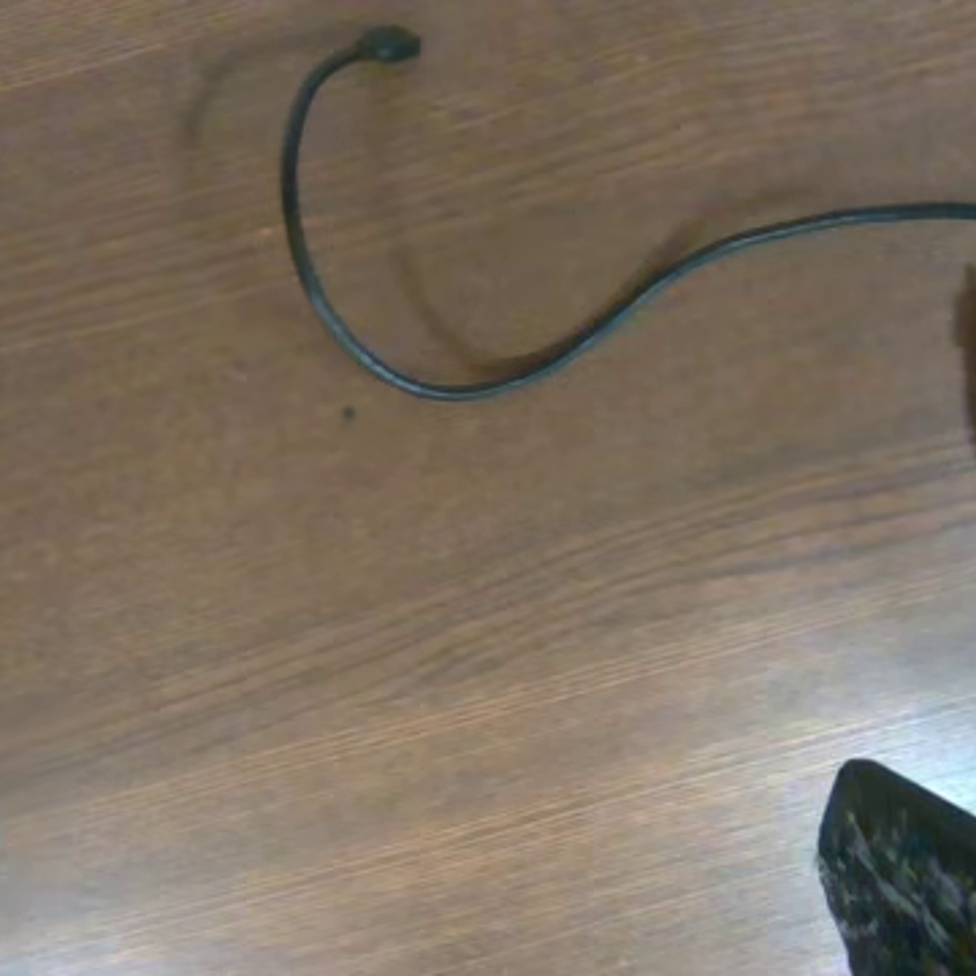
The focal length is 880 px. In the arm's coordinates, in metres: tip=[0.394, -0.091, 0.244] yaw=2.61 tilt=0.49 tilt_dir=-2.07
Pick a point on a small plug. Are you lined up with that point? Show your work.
Small plug: pixel (386, 44)
Spot straight below the gripper: (431, 596)
Error right in the image: about -0.020 m
Error up in the image: about 0.219 m
Image right, in the arm's axes = (cos(yaw), sin(yaw)) = (cos(2.61), sin(2.61)) = (-0.862, 0.507)
Image up, in the arm's axes = (-sin(yaw), cos(yaw)) = (-0.507, -0.862)
Move = error right * image right + error up * image up = -0.020 * (-0.862, 0.507) + 0.219 * (-0.507, -0.862) = (-0.094, -0.199) m
New position = tip + move = (0.394, -0.091) + (-0.094, -0.199) = (0.300, -0.290) m
Distance to move = sqrt((-0.094)^2 + (-0.199)^2) = 0.220 m
Lined up (within 0.02 m)? 0.220 >= 0.02, so no
